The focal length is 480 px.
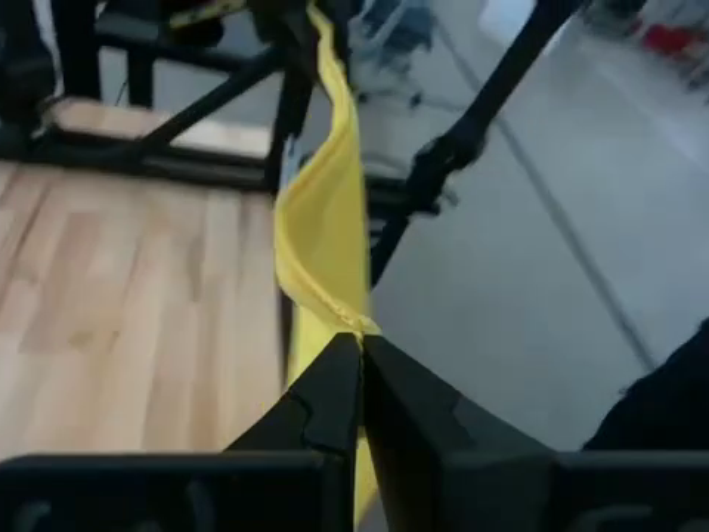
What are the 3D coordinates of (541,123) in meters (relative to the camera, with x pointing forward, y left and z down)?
(3.374, -1.265, -0.973)

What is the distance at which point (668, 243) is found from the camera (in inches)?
109.53

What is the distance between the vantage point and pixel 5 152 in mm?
611

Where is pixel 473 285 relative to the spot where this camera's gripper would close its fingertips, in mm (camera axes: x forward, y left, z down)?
(1931, -489, 64)

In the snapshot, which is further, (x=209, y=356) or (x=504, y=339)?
(x=504, y=339)

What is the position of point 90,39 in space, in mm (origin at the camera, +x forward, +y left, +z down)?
(833, 482, -414)

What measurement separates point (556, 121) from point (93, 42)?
3286mm

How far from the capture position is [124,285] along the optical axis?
0.548m

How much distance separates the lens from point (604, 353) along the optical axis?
2.006m

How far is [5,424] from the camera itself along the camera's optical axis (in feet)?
1.342

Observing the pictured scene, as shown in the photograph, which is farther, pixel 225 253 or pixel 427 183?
pixel 427 183

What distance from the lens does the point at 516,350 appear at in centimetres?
186.8

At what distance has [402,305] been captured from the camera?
183.6 cm

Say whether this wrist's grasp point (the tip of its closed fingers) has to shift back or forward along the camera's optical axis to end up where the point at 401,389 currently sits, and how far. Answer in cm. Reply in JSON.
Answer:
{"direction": "back", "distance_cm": 3.3}

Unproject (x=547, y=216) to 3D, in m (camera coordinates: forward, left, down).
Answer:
(2.586, -1.000, -0.258)

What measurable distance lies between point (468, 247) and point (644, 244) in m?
1.154

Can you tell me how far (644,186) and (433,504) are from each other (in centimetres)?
364.9

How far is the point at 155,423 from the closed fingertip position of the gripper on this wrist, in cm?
42.0

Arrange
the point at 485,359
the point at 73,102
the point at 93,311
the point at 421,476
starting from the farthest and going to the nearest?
the point at 485,359, the point at 73,102, the point at 93,311, the point at 421,476

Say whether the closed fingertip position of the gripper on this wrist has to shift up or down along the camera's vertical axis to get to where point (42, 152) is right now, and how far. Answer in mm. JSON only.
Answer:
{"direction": "up", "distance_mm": 177}

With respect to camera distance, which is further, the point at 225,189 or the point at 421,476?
the point at 225,189

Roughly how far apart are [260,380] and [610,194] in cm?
298.1

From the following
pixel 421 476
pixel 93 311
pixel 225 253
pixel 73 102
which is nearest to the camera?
pixel 421 476

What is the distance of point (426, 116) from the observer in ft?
9.406

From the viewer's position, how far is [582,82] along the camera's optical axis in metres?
4.160

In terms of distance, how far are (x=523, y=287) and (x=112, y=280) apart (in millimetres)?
1888
